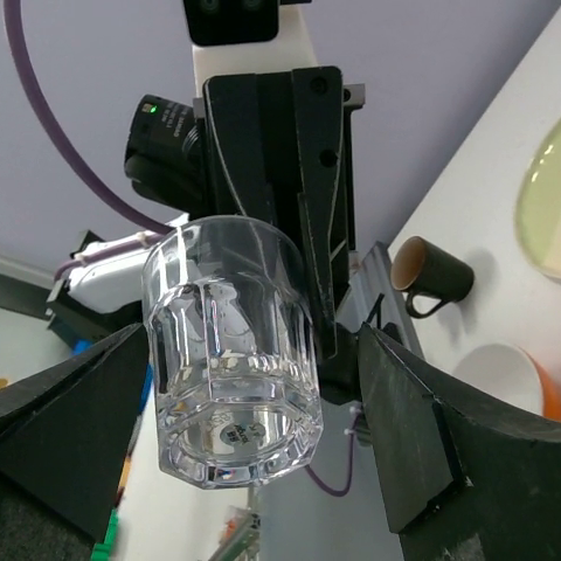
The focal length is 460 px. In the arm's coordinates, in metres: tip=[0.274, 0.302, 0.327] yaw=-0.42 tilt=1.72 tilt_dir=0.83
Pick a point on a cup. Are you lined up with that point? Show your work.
Cup: pixel (423, 269)
Where the gripper would land if lowered vertically: (251, 335)
Gap right in the image ≈ -0.070 m (as if seen from straight overhead; perspective puts the point's pixel right of the landing spot)
Gap up in the image ≈ 0.336 m
Image right, in the arm's axes = (cos(yaw), sin(yaw)) = (cos(-0.42), sin(-0.42)) = (0.913, -0.408)
Image up, in the arm's axes = (-sin(yaw), cos(yaw)) = (0.408, 0.913)
Move = gap right · image right + gap up · image up = -0.070 · (0.913, -0.408) + 0.336 · (0.408, 0.913) = (0.073, 0.335) m
Goal = tip + move = (0.274, 0.302) + (0.073, 0.335) = (0.347, 0.637) m
Distance to move = √(0.073² + 0.335²) = 0.343 m
Lined up (within 0.02 m)? 0.343 ≥ 0.02, so no
